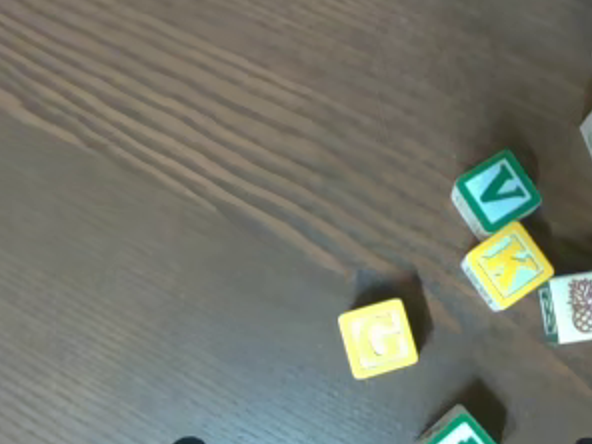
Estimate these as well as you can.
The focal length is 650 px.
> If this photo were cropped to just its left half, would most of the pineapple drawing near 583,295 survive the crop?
No.
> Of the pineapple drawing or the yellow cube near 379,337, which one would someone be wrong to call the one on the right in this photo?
The yellow cube.
